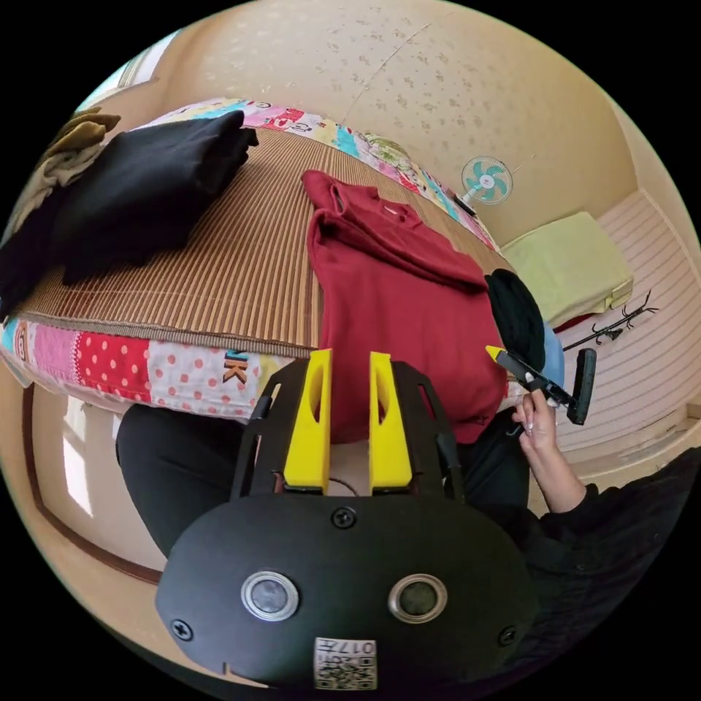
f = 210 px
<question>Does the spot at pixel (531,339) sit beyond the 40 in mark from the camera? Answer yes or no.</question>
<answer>No.</answer>
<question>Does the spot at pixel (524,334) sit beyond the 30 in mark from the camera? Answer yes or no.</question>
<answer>No.</answer>
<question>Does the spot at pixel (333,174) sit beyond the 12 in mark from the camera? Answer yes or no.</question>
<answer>Yes.</answer>
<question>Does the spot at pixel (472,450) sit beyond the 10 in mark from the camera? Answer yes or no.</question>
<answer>Yes.</answer>
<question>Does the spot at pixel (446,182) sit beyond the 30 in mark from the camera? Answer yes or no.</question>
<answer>Yes.</answer>
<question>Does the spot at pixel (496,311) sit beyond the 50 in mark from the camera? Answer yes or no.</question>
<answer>No.</answer>
